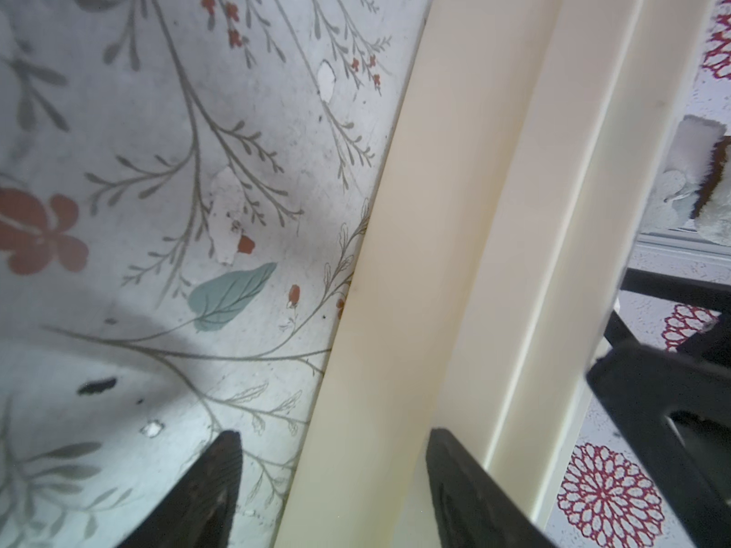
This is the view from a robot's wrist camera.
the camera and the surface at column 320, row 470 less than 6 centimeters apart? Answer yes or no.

No

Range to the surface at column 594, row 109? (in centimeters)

It's roughly 9 centimeters from the lens.

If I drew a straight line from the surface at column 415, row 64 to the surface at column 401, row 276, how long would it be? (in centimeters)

Approximately 9 centimeters.

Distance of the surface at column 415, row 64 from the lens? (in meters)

Depth: 0.14 meters.

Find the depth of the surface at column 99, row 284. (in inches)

Depth: 3 inches.

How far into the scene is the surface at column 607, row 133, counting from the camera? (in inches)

I'd say 3 inches.

